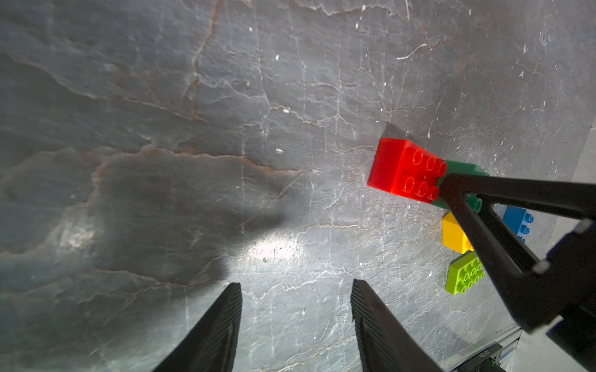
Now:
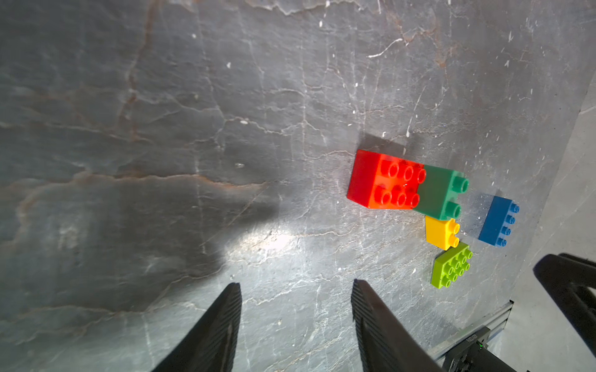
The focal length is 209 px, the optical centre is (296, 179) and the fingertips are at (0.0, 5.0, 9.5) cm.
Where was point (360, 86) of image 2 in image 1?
[388, 85]
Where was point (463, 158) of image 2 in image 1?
[479, 163]
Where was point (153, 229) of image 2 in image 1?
[201, 205]
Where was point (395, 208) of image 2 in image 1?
[417, 198]
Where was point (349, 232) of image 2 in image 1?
[371, 227]
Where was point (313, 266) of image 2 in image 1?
[337, 258]
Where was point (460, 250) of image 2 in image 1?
[475, 256]
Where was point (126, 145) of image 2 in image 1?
[186, 124]
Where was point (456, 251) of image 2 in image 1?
[472, 257]
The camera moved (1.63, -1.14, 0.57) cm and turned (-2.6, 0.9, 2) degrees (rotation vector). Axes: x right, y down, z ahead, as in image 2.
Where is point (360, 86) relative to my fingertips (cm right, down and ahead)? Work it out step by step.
Match in image 1: (388, 85)
Lens distortion: small
Without the rotation = (388, 85) rotated by (2.6, -0.9, -2) degrees = (383, 71)
Parallax in x = 383 - 360 = 23 px
Pixels from centre = 383 - 296 = 87 px
Depth = (focal length · move right - pixels from centre · move ahead) / parallax = (209 · 1.63 - 87 · 0.57) / 23 = (340.67 - 49.59) / 23 = 291.08 / 23 = 12.7 cm
Right of the camera ≈ 3.9 cm
Down from the camera ≈ -5.3 cm
From the fingertips = (right, down, depth) - fingertips = (3.9, -5.3, 12.7) - (0.0, 5.0, 9.5) = (3.9, -10.3, 3.2) cm
Between the fingers? no
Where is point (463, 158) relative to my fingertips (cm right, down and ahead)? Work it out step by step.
Match in image 1: (479, 163)
Lens distortion: small, but non-square pixels can throw off triangulation
Estimated depth ≈ 22.0 cm
Right of the camera ≈ 17.7 cm
Down from the camera ≈ -2.1 cm
From the fingertips = (right, down, depth) - fingertips = (17.7, -2.1, 22.0) - (0.0, 5.0, 9.5) = (17.7, -7.1, 12.5) cm
Between the fingers? no
